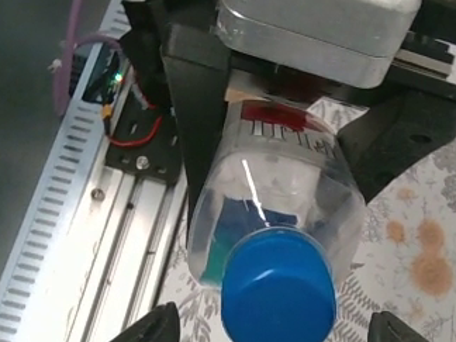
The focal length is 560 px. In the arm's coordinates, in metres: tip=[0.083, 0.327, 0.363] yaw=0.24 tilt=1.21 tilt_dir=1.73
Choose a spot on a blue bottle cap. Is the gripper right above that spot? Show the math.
Blue bottle cap: at (277, 293)
Going straight down, the gripper lands at: (273, 322)
Gap right in the picture ≈ -0.002 m
Gap up in the picture ≈ 0.005 m
Picture right, in the arm's axes = (cos(yaw), sin(yaw)) = (cos(0.24), sin(0.24)) = (0.971, 0.238)
Picture up, in the arm's axes = (-sin(yaw), cos(yaw)) = (-0.238, 0.971)
Move = gap right · picture right + gap up · picture up = -0.002 · (0.971, 0.238) + 0.005 · (-0.238, 0.971) = (-0.003, 0.004) m
Target = tip + move = (0.083, 0.327) + (-0.003, 0.004) = (0.080, 0.331) m
Distance to move = √((-0.003)² + 0.004²) = 0.005 m
Lined up (within 0.02 m)? 0.005 < 0.02, so yes
